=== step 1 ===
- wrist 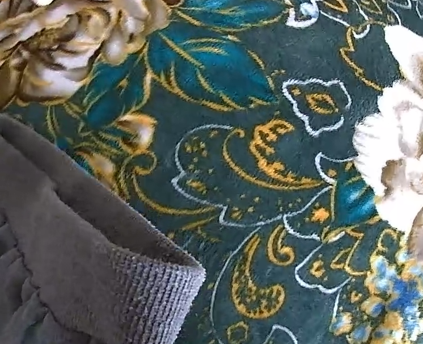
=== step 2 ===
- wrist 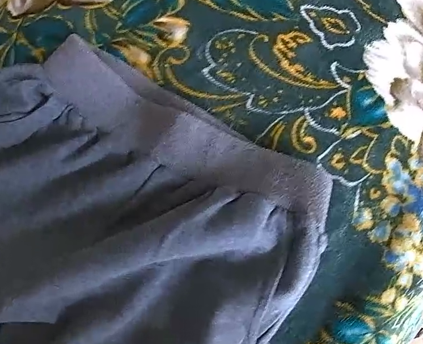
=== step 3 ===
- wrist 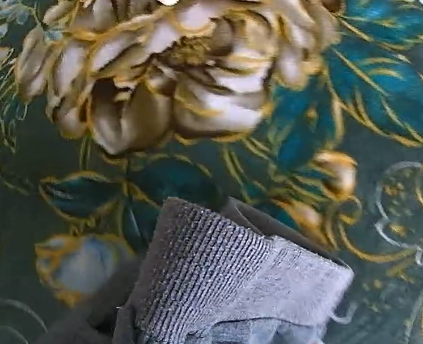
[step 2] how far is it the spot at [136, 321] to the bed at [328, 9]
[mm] approx. 307 millimetres
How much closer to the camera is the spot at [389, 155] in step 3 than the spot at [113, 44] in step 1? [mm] 43 millimetres
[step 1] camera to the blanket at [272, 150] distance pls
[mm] approx. 250 millimetres
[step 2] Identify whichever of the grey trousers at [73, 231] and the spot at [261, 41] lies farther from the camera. the spot at [261, 41]
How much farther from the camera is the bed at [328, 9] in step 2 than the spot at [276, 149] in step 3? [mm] 56 millimetres
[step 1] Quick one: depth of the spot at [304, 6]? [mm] approx. 270 millimetres
